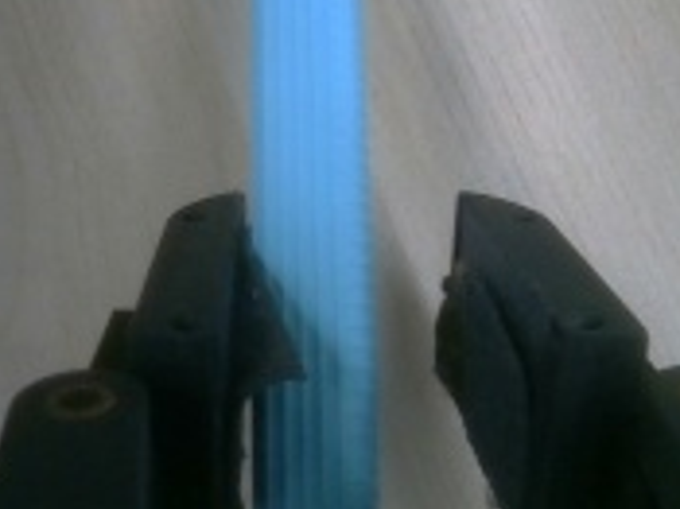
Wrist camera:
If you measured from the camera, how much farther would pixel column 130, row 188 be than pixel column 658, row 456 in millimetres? 67 mm
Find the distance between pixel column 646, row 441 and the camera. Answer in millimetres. 70 mm
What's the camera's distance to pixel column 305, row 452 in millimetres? 80 mm
